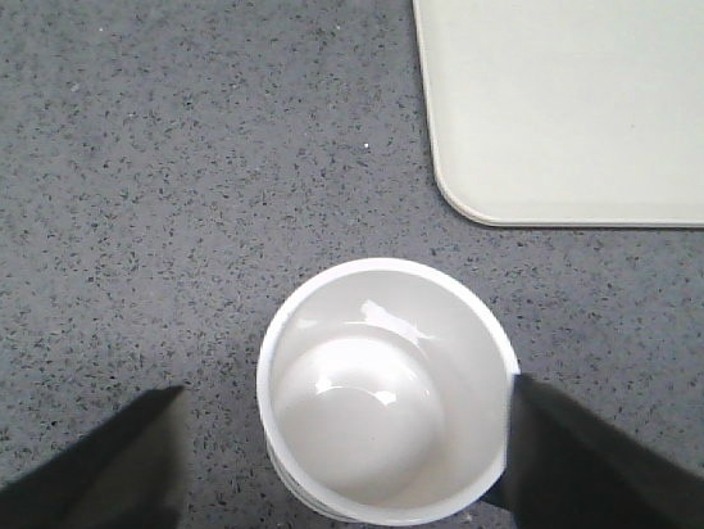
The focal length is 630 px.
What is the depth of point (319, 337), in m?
0.274
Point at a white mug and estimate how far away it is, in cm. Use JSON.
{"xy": [386, 371], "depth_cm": 30.5}
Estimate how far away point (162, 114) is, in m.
0.347
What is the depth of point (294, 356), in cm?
26.5
